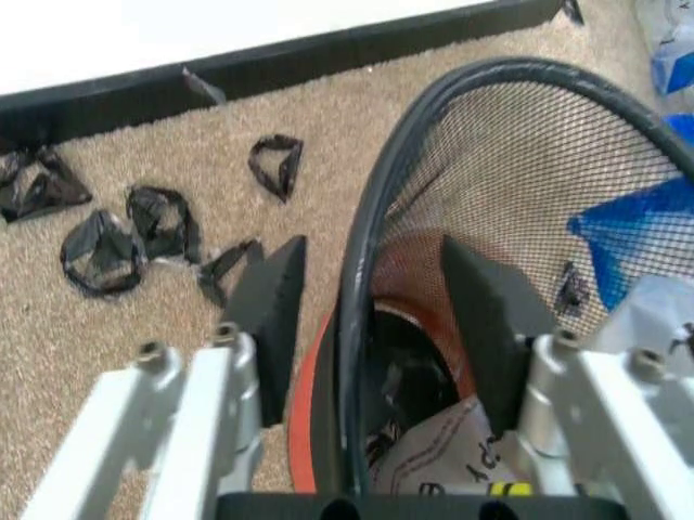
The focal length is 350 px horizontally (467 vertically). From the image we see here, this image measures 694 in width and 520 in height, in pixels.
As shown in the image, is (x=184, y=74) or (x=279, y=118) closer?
(x=184, y=74)

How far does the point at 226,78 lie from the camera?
1.199 feet

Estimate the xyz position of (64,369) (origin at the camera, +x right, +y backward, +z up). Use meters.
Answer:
(-0.234, -0.289, -0.068)

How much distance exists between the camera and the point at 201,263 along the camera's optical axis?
0.343 metres

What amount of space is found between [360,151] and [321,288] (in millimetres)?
145

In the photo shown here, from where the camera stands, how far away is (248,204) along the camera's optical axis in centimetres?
37.5

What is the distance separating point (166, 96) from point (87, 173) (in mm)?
92

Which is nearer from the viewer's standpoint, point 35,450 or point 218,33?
point 35,450

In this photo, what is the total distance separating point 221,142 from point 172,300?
13.8 cm

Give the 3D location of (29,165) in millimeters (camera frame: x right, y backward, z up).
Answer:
(-284, -312, 64)

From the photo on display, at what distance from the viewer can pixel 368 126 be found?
451 mm

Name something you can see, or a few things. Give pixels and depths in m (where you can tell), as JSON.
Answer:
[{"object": "mesh", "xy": [521, 153]}, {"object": "baseboard", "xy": [271, 65], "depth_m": 0.386}]

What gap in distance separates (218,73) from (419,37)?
27.3 cm

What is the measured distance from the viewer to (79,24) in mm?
262

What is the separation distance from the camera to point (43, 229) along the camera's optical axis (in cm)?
30.8

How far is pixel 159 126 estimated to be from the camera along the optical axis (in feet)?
1.184

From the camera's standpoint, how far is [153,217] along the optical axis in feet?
1.105

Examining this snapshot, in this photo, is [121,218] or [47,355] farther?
[121,218]
